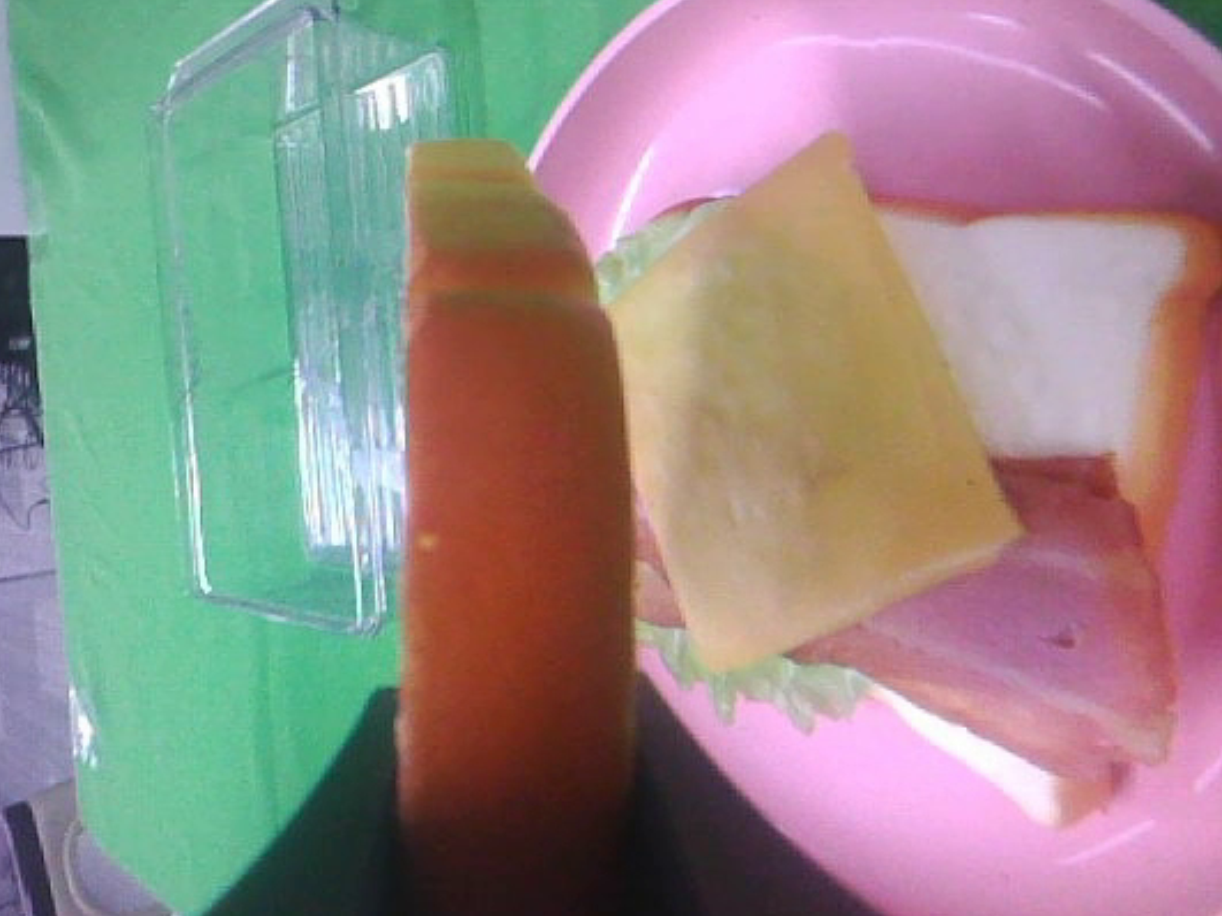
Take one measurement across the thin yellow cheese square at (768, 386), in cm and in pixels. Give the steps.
True size ≈ 9.3 cm
Endpoints: (697, 226), (869, 613)
Size in the image = √((869 - 697)² + (613 - 226)²) = 424 px
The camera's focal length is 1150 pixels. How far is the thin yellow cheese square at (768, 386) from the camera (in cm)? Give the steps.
Depth = focal length · true size / size in the image = 1150 · 9.3 / 424 = 25.2 cm
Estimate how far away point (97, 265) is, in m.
0.645
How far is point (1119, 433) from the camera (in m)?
0.195
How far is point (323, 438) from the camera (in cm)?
45.6
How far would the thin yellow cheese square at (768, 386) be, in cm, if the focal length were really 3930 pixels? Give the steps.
Depth = focal length · true size / size in the image = 3930 · 9.3 / 424 = 86.2 cm
